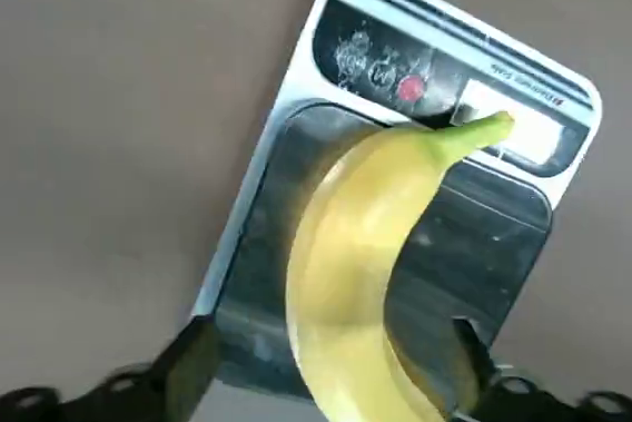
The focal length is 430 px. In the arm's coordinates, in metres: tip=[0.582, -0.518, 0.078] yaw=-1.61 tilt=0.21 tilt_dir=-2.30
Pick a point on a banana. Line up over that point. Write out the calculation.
Banana: at (357, 282)
Going straight down, the gripper lands at: (331, 308)
Offset right in the image ≈ 0.011 m
Offset up in the image ≈ 0.010 m
Image right, in the arm's axes = (cos(yaw), sin(yaw)) = (cos(-1.61), sin(-1.61)) = (-0.039, -0.999)
Image up, in the arm's axes = (-sin(yaw), cos(yaw)) = (0.999, -0.039)
Move = offset right · image right + offset up · image up = 0.011 · (-0.039, -0.999) + 0.010 · (0.999, -0.039) = (0.010, -0.011) m
Target = tip + move = (0.582, -0.518) + (0.010, -0.011) = (0.592, -0.529) m
Distance to move = √(0.010² + (-0.011)²) = 0.015 m
Lined up to begin with (within 0.02 m)? 0.015 < 0.02, so yes
